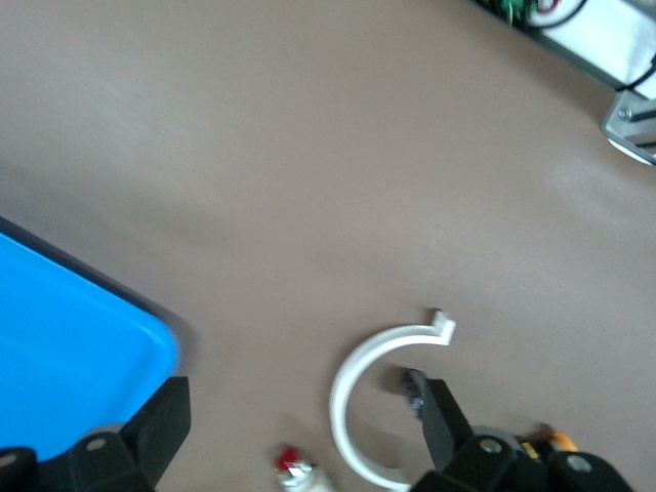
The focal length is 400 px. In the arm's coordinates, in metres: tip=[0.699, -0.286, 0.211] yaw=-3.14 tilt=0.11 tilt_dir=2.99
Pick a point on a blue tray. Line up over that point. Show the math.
Blue tray: at (85, 356)
Going straight down, the gripper lands at: (295, 293)
Offset right in the image ≈ -0.193 m
Offset up in the image ≈ -0.051 m
Image right, in the arm's axes = (cos(yaw), sin(yaw)) = (cos(-3.14), sin(-3.14)) = (-1.000, -0.002)
Image up, in the arm's axes = (-sin(yaw), cos(yaw)) = (0.002, -1.000)
Move = offset right × image right + offset up × image up = -0.193 × (-1.000, -0.002) + (-0.051) × (0.002, -1.000) = (0.193, 0.051) m
New position = tip + move = (0.699, -0.286) + (0.193, 0.051) = (0.892, -0.235) m
Distance to move = √(0.193² + 0.051²) = 0.200 m
Lined up already (within 0.02 m)? 0.200 ≥ 0.02, so no
